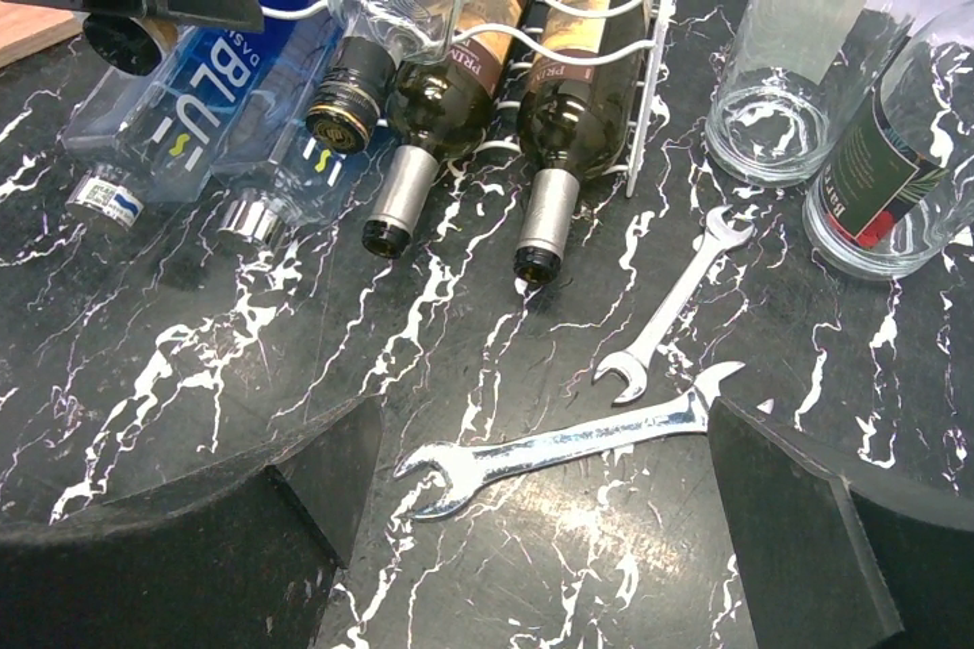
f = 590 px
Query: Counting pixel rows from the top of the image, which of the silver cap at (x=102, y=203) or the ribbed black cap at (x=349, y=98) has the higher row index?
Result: the silver cap
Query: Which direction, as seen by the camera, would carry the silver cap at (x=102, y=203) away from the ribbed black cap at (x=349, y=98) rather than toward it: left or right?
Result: left
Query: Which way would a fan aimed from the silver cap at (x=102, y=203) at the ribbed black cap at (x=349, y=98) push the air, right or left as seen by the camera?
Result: right
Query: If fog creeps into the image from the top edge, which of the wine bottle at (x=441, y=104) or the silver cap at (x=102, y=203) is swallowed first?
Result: the wine bottle
